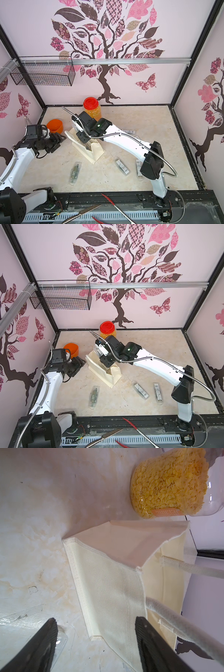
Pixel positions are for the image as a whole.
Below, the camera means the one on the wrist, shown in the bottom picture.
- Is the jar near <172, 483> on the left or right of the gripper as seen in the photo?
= right
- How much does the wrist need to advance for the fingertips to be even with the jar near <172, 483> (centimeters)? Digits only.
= 21.0
